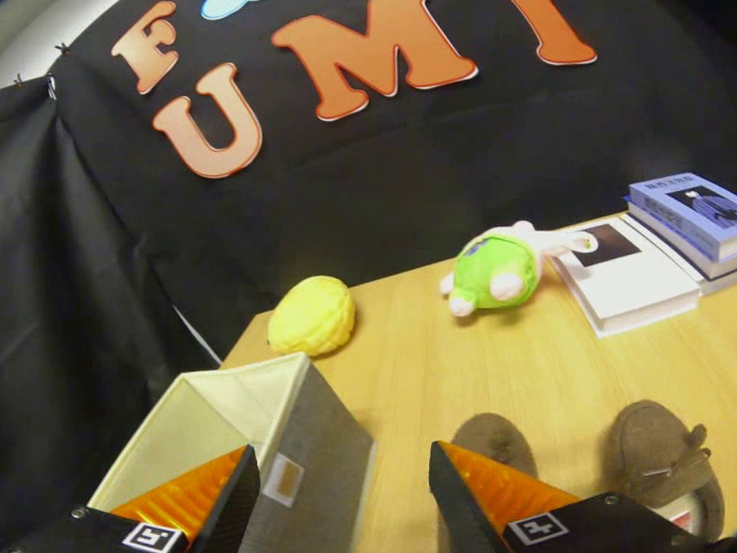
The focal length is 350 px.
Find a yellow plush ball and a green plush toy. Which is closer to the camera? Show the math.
Yellow plush ball: at (312, 316), depth ≈ 54.1 cm
Green plush toy: at (495, 271), depth ≈ 39.7 cm
Comparison: 39.7 < 54.1
Closer to the camera: green plush toy
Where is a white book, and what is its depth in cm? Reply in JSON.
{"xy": [628, 280], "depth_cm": 32.5}
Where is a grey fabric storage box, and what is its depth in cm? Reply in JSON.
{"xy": [297, 488], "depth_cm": 22.0}
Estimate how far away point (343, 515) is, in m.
0.268
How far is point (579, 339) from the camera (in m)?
0.342
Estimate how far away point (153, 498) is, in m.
0.089
